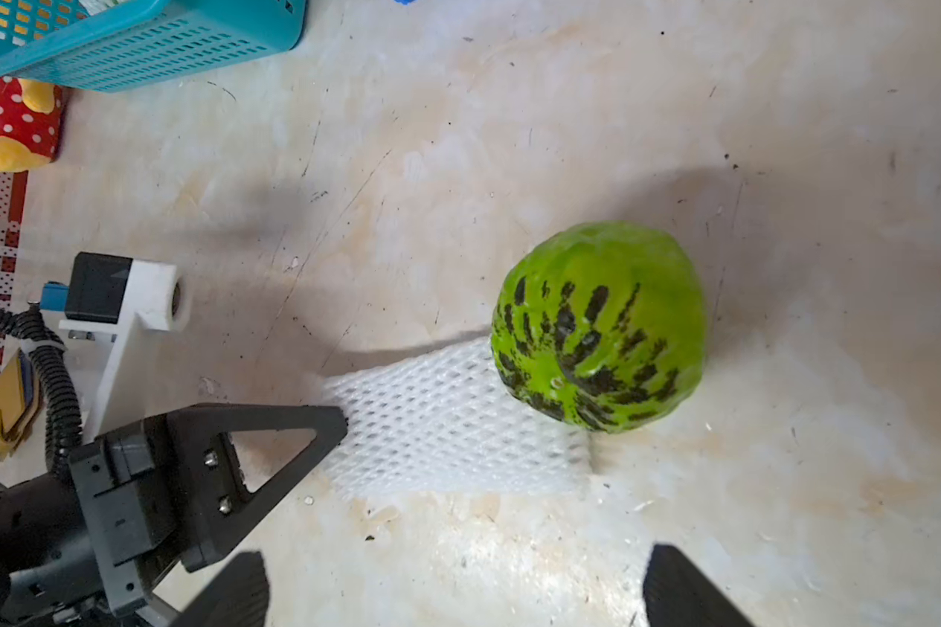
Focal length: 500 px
Estimate the left/right move needed to align the gripper with the green fruit at pixel (601, 320). Answer in centimetres. No need to be exact. Digits only. Count right as positive.
5
How far must the fingertips go to be at the teal basket at pixel (219, 13) (centimetres)? No need to be exact. Digits only.
32
Would the green fruit at pixel (601, 320) remain out ahead of the end effector after it moves 3.3 cm forward? Answer yes or no.
yes
